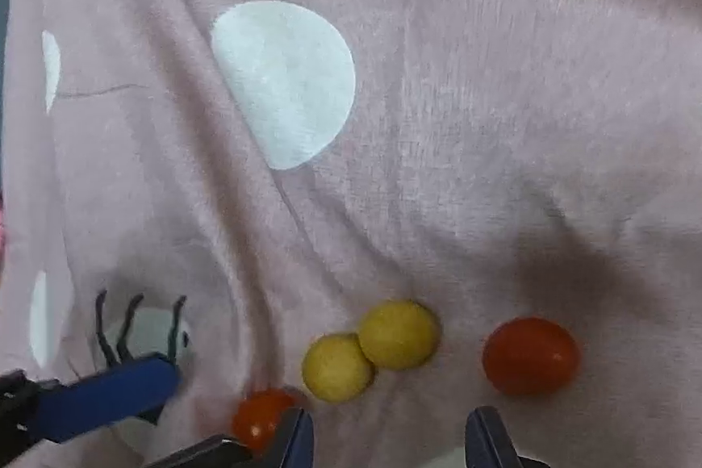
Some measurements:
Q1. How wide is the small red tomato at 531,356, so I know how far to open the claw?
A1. 3.1 cm

